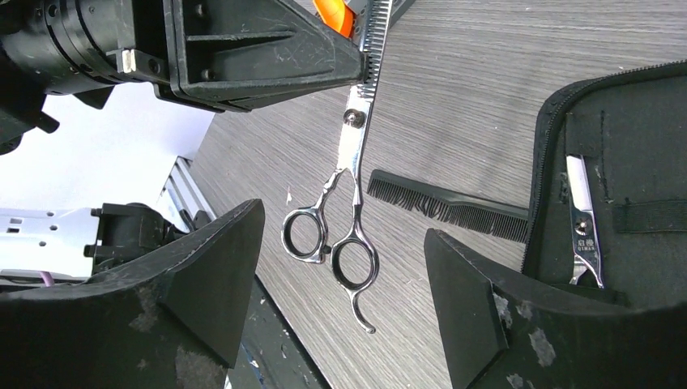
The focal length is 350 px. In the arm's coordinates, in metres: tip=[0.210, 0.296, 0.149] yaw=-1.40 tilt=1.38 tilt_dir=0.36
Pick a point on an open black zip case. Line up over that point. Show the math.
Open black zip case: pixel (632, 121)
Going straight down, the gripper lands at: (476, 279)
Offset right in the picture ≈ 0.107 m
Offset up in the picture ≈ 0.072 m
Picture right, in the arm's axes = (cos(yaw), sin(yaw)) = (cos(-1.40), sin(-1.40)) = (0.170, -0.985)
Picture up, in the arm's axes = (-sin(yaw), cos(yaw)) = (0.985, 0.170)
Move = offset right × picture right + offset up × picture up = 0.107 × (0.170, -0.985) + 0.072 × (0.985, 0.170) = (0.089, -0.093) m
Target = tip + move = (0.210, 0.296) + (0.089, -0.093) = (0.299, 0.203) m
Distance to move = √(0.089² + (-0.093)²) = 0.129 m
Lined up before moving (within 0.02 m)? 0.129 ≥ 0.02, so no
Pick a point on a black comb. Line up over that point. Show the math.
Black comb: pixel (445, 207)
Going straight down, the gripper lands at: (476, 279)
Offset right in the picture ≈ -0.014 m
Offset up in the picture ≈ 0.055 m
Picture right, in the arm's axes = (cos(yaw), sin(yaw)) = (cos(-1.40), sin(-1.40)) = (0.170, -0.985)
Picture up, in the arm's axes = (-sin(yaw), cos(yaw)) = (0.985, 0.170)
Move = offset right × picture right + offset up × picture up = -0.014 × (0.170, -0.985) + 0.055 × (0.985, 0.170) = (0.052, 0.023) m
Target = tip + move = (0.210, 0.296) + (0.052, 0.023) = (0.262, 0.319) m
Distance to move = √(0.052² + 0.023²) = 0.057 m
Lined up before moving (within 0.02 m)? 0.057 ≥ 0.02, so no
